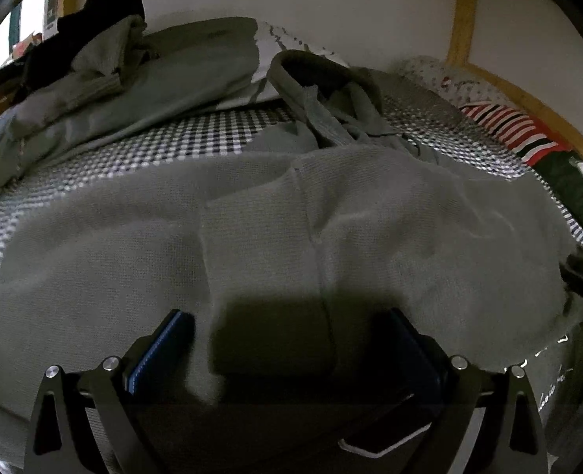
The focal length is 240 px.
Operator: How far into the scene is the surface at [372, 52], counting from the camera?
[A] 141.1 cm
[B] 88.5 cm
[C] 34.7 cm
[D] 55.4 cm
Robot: [B]
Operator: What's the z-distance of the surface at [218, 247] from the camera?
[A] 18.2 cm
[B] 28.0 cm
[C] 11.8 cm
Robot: [C]
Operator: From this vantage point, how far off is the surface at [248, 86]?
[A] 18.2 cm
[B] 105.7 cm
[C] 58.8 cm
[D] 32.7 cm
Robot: [D]
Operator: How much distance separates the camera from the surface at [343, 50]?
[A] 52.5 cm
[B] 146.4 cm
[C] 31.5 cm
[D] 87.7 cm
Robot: [D]
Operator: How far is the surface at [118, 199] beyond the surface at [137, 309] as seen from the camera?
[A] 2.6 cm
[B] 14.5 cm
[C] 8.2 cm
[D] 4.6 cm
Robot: [A]
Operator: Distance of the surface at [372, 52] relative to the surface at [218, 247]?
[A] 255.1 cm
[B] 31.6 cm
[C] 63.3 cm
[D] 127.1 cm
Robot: [D]
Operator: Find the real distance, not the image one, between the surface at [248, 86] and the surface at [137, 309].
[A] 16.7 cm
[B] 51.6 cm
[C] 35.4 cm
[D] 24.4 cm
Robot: [C]
